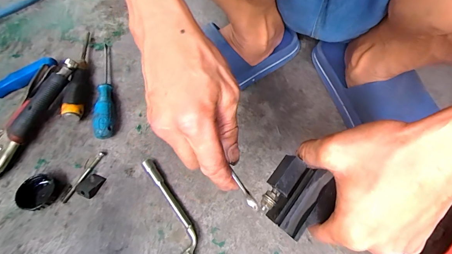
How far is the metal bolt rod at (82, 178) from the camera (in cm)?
36.5
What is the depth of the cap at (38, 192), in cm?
34.5
